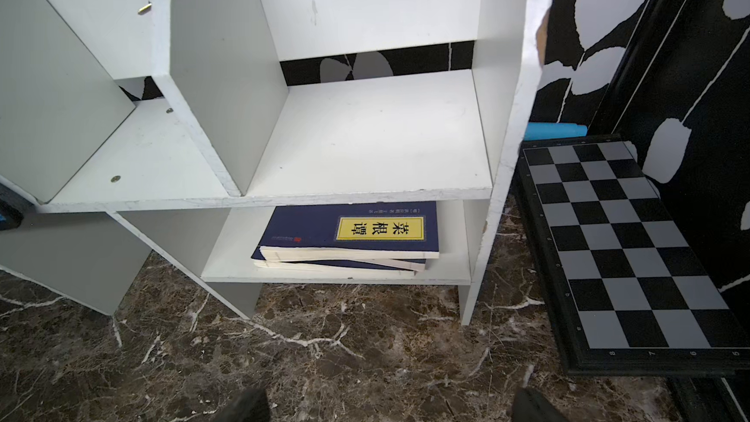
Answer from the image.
Figure out the three-component gripper-frame offset to the bookshelf near (x=244, y=144).
[a] right: 11.0 cm, up: 4.6 cm and forward: 16.4 cm
[b] right: 11.0 cm, down: 4.6 cm and forward: 16.4 cm
[c] left: 11.0 cm, up: 4.6 cm and forward: 16.4 cm
[d] left: 11.0 cm, down: 4.6 cm and forward: 16.4 cm
[c]
Would the hand remain short of the checkered board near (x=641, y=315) following a 25 cm forward move along its axis?
[a] No
[b] Yes
[a]
Compared with the jaws, is the checkered board on the left or the right?
[a] left
[b] right
[b]
